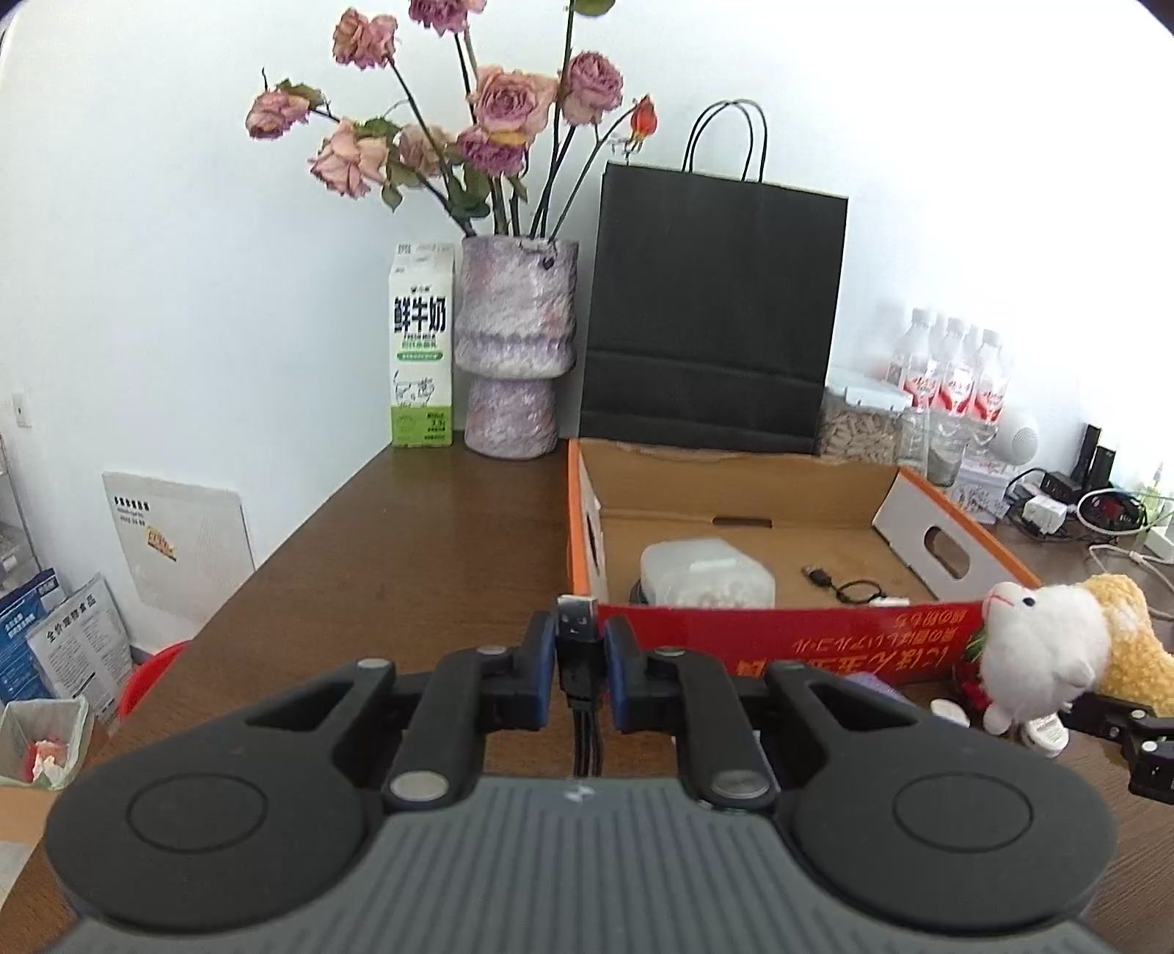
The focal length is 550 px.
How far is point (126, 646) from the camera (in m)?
1.011
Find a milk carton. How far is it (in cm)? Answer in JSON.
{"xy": [422, 269], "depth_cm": 55.5}
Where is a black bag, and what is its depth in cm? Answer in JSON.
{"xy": [715, 293], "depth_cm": 52.2}
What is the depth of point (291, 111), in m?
0.394
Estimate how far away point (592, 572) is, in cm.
31.3
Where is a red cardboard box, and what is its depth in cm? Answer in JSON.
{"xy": [850, 518], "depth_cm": 50.6}
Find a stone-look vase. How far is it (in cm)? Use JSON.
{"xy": [515, 323], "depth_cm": 53.7}
